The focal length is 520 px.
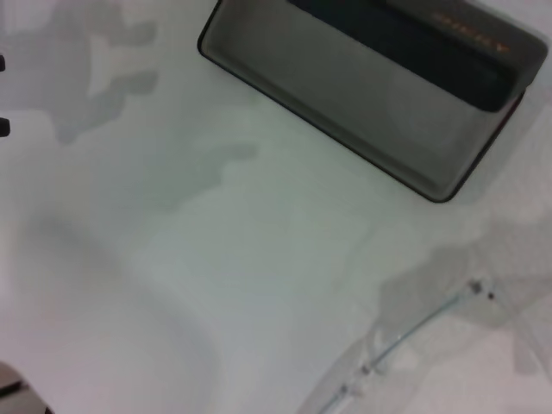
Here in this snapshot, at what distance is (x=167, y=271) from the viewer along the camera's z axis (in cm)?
31.0

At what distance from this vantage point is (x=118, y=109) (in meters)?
0.325

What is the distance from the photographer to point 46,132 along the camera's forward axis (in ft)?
1.141

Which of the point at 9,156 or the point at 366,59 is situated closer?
the point at 366,59

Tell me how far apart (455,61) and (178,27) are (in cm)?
18.4

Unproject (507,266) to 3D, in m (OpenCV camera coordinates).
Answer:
(0.103, 0.026, 0.240)

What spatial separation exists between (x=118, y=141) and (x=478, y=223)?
0.703 feet

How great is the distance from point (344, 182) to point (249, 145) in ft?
0.193

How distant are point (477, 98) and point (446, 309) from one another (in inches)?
4.31

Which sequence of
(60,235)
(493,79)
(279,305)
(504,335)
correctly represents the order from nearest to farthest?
(493,79), (504,335), (279,305), (60,235)

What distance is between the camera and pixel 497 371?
24.1cm

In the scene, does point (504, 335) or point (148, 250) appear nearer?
point (504, 335)

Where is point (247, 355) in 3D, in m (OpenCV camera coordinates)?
(-0.019, 0.081, 0.289)

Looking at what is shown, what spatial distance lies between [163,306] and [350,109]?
15.8 centimetres

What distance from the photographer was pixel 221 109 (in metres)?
0.298

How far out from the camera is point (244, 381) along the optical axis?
289 millimetres

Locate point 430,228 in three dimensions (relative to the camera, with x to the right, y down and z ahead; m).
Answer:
(0.072, 0.009, 0.253)

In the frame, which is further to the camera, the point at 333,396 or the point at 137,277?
the point at 137,277

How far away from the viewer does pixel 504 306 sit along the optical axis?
9.45 inches

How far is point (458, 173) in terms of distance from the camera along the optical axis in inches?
9.73

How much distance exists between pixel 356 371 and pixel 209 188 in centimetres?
12.8

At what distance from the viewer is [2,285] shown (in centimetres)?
36.2

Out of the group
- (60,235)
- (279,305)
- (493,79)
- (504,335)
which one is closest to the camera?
(493,79)
